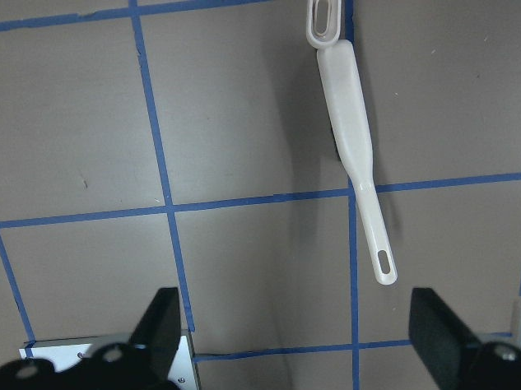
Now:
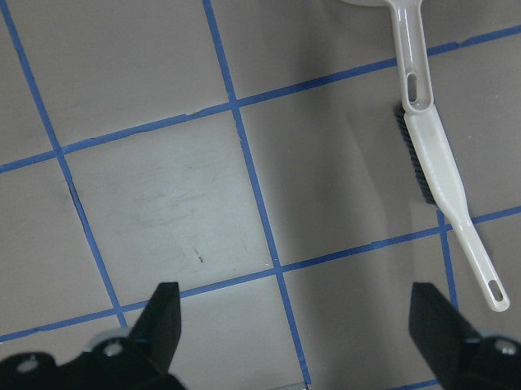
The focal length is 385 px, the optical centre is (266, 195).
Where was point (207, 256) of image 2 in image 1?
[93, 181]
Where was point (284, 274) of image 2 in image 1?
[176, 214]
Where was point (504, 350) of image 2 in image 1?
on the gripper
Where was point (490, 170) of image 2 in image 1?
[412, 136]
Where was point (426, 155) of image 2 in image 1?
[334, 102]
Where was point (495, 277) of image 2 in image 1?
[386, 248]
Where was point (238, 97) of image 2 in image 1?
[139, 3]
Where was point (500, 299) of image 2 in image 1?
[387, 271]
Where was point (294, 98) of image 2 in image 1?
[204, 15]
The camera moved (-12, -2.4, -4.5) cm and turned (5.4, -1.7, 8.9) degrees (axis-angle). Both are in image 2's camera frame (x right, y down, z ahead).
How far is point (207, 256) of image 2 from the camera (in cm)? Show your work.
Match in image 1: (93, 181)
Lens distortion: small
With the camera's turn undone = (93, 181) rotated by (-5.4, 1.7, -8.9) degrees = (109, 243)
Parallax in x = 109 − 207 = -98 px
Pixels from centre = 109 − 266 = -157 px
Depth = (focal length × move right − pixels from centre × move ahead) / parallax = (385 × (-12) − (-157) × (-4.5)) / (-98) = (-4620 − 706.5) / (-98) = -5326.5 / (-98) = 54.4 cm
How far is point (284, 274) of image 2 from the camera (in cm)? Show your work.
Match in image 1: (176, 214)
Lens distortion: small
With the camera's turn undone = (176, 214) rotated by (-5.4, 1.7, -8.9) degrees = (194, 263)
Parallax in x = 194 − 284 = -90 px
Pixels from centre = 194 − 266 = -72 px
Depth = (focal length × move right − pixels from centre × move ahead) / parallax = (385 × (-12) − (-72) × (-4.5)) / (-90) = (-4620 − 324) / (-90) = -4944 / (-90) = 54.9 cm
